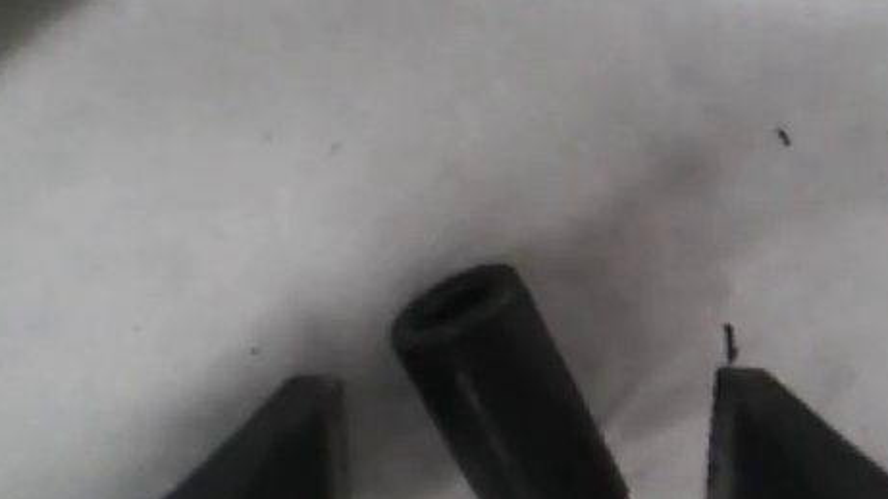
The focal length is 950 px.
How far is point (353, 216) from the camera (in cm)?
12.8
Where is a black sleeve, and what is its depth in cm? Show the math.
Position in the image: (509, 415)
Opposite edges: (449, 449), (575, 383)
Size in pixels = sqrt((575 - 449)^2 + (449 - 383)^2) = 142 px
Real size ≈ 1.9 cm
Distance = focal length * real size / size in pixels = 950 * 1.9 / 142 = 12.7 cm
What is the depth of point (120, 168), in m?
0.120
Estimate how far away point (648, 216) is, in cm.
14.1
